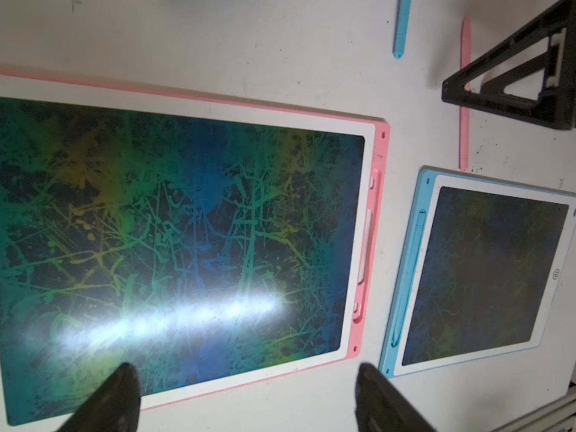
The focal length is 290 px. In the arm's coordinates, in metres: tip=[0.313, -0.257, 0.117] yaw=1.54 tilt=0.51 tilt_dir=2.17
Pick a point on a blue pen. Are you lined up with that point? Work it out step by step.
Blue pen: at (404, 4)
Spot straight below the gripper: (183, 273)
Error right in the picture ≈ 0.168 m
Error up in the picture ≈ 0.172 m
Picture right, in the arm's axes = (cos(yaw), sin(yaw)) = (cos(1.54), sin(1.54)) = (0.031, 1.000)
Picture up, in the arm's axes = (-sin(yaw), cos(yaw)) = (-1.000, 0.031)
Move = error right × picture right + error up × picture up = 0.168 × (0.031, 1.000) + 0.172 × (-1.000, 0.031) = (-0.167, 0.173) m
New position = tip + move = (0.313, -0.257) + (-0.167, 0.173) = (0.146, -0.084) m
Length of the move = √((-0.167)² + 0.173²) = 0.240 m
Lined up (within 0.02 m)? 0.240 ≥ 0.02, so no
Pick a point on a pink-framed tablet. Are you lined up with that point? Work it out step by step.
Pink-framed tablet: at (153, 229)
Spot straight below the gripper: (183, 273)
Error right in the picture ≈ -0.017 m
Error up in the picture ≈ 0.028 m
Picture right, in the arm's axes = (cos(yaw), sin(yaw)) = (cos(1.54), sin(1.54)) = (0.031, 1.000)
Picture up, in the arm's axes = (-sin(yaw), cos(yaw)) = (-1.000, 0.031)
Move = error right × picture right + error up × picture up = -0.017 × (0.031, 1.000) + 0.028 × (-1.000, 0.031) = (-0.029, -0.016) m
New position = tip + move = (0.313, -0.257) + (-0.029, -0.016) = (0.284, -0.273) m
Length of the move = √((-0.029)² + (-0.016)²) = 0.033 m
Lined up (within 0.02 m)? 0.033 ≥ 0.02, so no
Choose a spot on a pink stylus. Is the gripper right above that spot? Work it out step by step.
Pink stylus: at (467, 22)
Spot straight below the gripper: (183, 273)
Error right in the picture ≈ 0.241 m
Error up in the picture ≈ 0.171 m
Picture right, in the arm's axes = (cos(yaw), sin(yaw)) = (cos(1.54), sin(1.54)) = (0.031, 1.000)
Picture up, in the arm's axes = (-sin(yaw), cos(yaw)) = (-1.000, 0.031)
Move = error right × picture right + error up × picture up = 0.241 × (0.031, 1.000) + 0.171 × (-1.000, 0.031) = (-0.164, 0.246) m
New position = tip + move = (0.313, -0.257) + (-0.164, 0.246) = (0.149, -0.011) m
Length of the move = √((-0.164)² + 0.246²) = 0.296 m
Lined up (within 0.02 m)? 0.296 ≥ 0.02, so no
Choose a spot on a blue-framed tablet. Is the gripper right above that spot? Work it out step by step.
Blue-framed tablet: at (490, 232)
Spot straight below the gripper: (183, 273)
Error right in the picture ≈ 0.315 m
Error up in the picture ≈ -0.003 m
Picture right, in the arm's axes = (cos(yaw), sin(yaw)) = (cos(1.54), sin(1.54)) = (0.031, 1.000)
Picture up, in the arm's axes = (-sin(yaw), cos(yaw)) = (-1.000, 0.031)
Move = error right × picture right + error up × picture up = 0.315 × (0.031, 1.000) + (-0.003) × (-1.000, 0.031) = (0.013, 0.315) m
New position = tip + move = (0.313, -0.257) + (0.013, 0.315) = (0.326, 0.058) m
Length of the move = √(0.013² + 0.315²) = 0.315 m
Lined up (within 0.02 m)? 0.315 ≥ 0.02, so no
